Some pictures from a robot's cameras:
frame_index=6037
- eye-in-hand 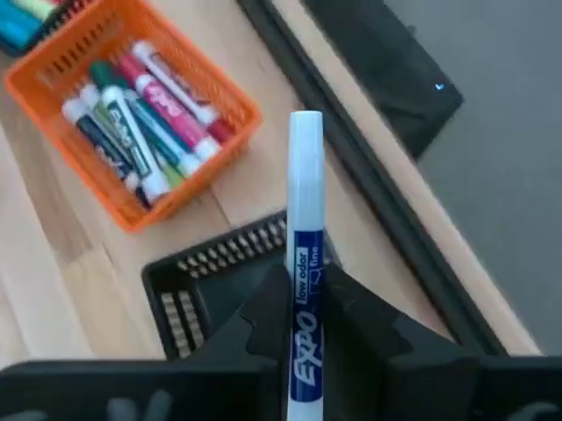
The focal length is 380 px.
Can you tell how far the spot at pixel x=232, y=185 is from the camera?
283mm

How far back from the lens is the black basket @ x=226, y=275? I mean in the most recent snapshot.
267mm

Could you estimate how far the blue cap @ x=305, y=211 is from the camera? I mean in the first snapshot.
96mm

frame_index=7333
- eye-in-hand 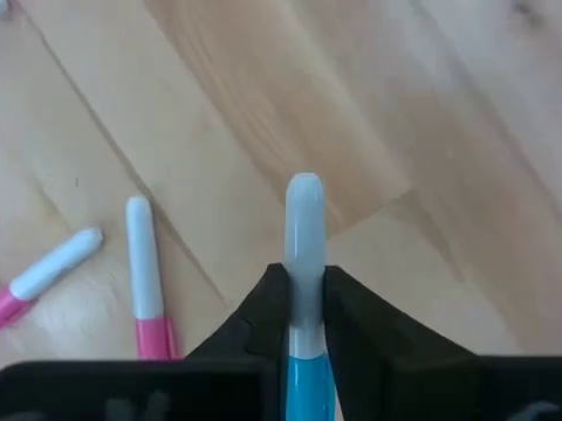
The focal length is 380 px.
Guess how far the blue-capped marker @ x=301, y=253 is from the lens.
100mm

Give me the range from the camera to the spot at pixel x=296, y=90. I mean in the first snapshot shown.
293mm

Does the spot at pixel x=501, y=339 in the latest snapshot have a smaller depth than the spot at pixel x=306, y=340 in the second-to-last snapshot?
no

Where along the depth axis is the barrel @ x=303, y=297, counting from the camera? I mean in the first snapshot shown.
94mm

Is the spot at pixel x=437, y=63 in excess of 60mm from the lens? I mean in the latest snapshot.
yes

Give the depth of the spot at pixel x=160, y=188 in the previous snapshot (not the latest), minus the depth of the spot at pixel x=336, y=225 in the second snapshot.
108mm

